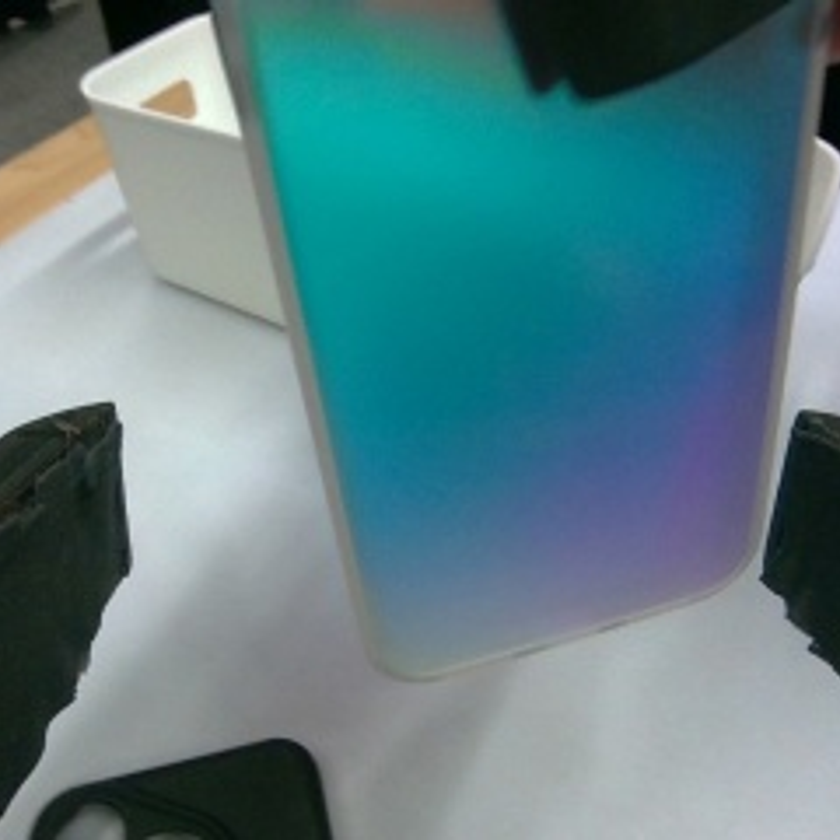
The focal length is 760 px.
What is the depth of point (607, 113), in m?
0.088
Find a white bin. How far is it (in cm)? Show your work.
Pixel: (173, 218)
Edge pixels: (142, 43), (215, 299)
Size in the image = √((215 − 142)² + (299 − 43)²) = 266 px
Actual size ≈ 11.4 cm
Depth = focal length × actual size / size in the image = 760 × 11.4 / 266 = 32.6 cm
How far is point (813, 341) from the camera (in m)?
0.334
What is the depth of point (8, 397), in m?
0.319
